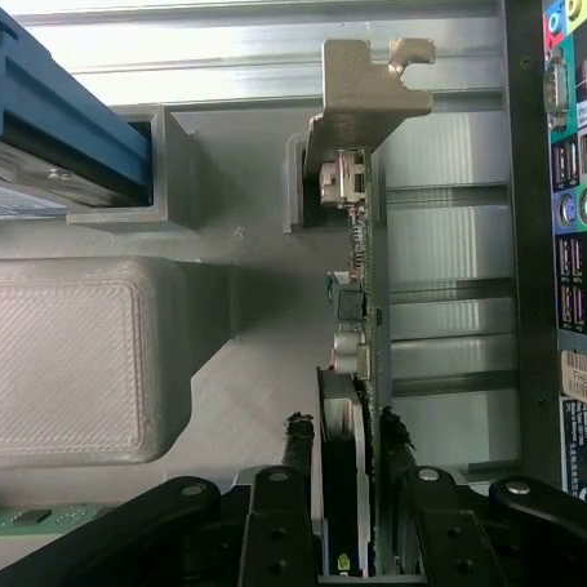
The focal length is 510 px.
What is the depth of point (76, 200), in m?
0.155
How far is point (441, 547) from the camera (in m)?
0.077
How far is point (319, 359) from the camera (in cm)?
21.0
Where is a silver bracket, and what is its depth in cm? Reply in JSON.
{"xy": [368, 102], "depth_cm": 8.6}
